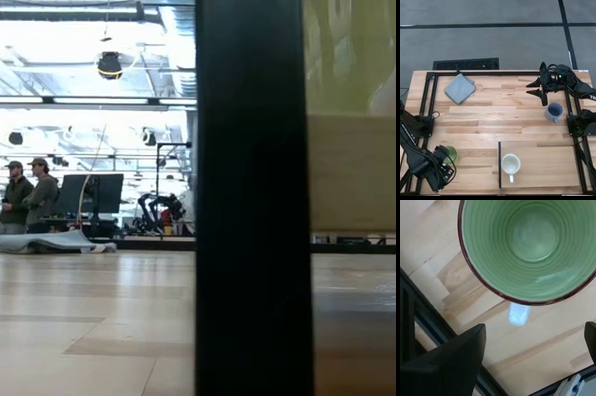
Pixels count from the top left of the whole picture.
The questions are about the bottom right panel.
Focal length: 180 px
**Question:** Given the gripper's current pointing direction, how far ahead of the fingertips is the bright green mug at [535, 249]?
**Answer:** 102 mm.

